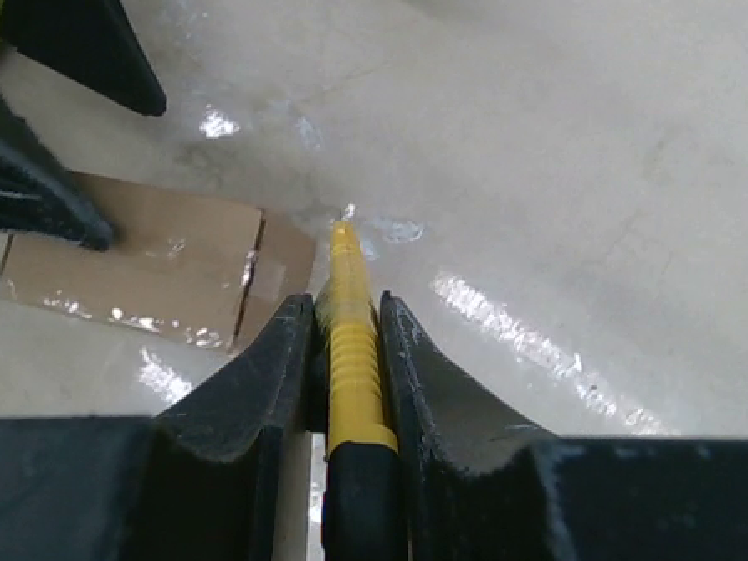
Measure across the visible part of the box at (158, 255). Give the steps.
Actual size ≈ 5.8 cm
Endpoints: (141, 329), (174, 192)
Apparent size = √((174 − 141)² + (329 − 192)²) = 141 px
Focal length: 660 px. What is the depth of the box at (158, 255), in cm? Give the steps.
Depth = focal length × actual size / apparent size = 660 × 5.8 / 141 = 27.1 cm
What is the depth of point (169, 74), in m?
0.401
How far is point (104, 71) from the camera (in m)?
0.292
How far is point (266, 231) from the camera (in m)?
0.269
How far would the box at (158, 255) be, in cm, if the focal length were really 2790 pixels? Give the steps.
Depth = focal length × actual size / apparent size = 2790 × 5.8 / 141 = 114.8 cm
